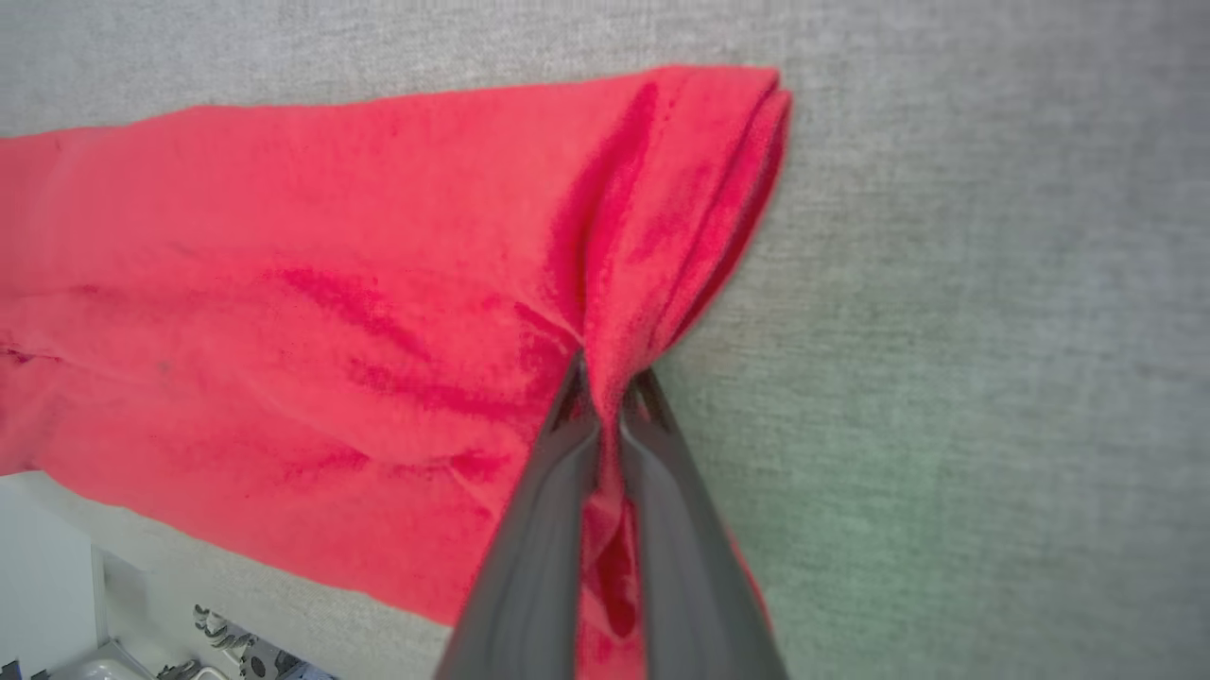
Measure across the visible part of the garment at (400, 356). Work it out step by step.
Physical size ≈ 14.5 cm
Edge pixels: (379, 100), (422, 613)
Size in pixels = √((422 − 379)² + (613 − 100)²) = 515 px
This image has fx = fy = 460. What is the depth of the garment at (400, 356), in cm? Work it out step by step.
Distance = focal length × physical size ÷ size in pixels = 460 × 14.5 ÷ 515 = 13.0 cm
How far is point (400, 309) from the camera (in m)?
0.120
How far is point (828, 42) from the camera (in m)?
0.085
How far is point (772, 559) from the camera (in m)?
0.100
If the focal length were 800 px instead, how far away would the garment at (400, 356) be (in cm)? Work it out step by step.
Distance = focal length × physical size ÷ size in pixels = 800 × 14.5 ÷ 515 = 22.5 cm
